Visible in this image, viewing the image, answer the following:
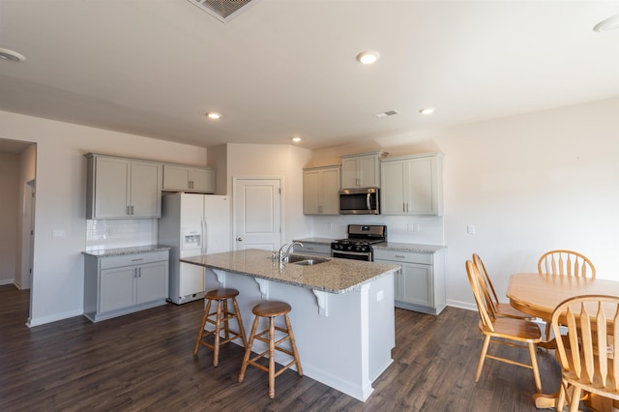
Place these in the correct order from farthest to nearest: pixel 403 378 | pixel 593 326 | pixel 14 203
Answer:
pixel 14 203, pixel 403 378, pixel 593 326

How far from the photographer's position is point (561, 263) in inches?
113

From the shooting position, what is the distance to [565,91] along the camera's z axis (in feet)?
9.76

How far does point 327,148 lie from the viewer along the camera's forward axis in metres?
5.52

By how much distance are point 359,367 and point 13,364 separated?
3.16m

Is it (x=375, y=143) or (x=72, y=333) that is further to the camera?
(x=375, y=143)

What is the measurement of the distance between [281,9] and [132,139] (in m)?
3.78

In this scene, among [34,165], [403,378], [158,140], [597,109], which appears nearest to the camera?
[403,378]

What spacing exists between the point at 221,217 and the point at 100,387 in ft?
9.14

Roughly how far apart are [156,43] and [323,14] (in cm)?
122

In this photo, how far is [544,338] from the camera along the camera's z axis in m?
3.08

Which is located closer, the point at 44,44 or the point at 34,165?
the point at 44,44

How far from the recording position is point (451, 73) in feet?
8.39

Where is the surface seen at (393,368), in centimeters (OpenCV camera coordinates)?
(73, 142, 253)

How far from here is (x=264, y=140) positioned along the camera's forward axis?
488 centimetres

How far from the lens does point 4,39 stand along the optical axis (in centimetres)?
201

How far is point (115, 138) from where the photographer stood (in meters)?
4.33

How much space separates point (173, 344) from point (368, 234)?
10.3 feet

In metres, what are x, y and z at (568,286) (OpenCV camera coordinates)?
(2.11, 0.66, 2.36)

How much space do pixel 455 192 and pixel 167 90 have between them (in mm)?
3836

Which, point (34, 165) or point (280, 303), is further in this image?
point (34, 165)

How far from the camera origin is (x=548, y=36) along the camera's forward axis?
6.67ft

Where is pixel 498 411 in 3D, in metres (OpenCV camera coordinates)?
(1.30, 1.41, 1.99)
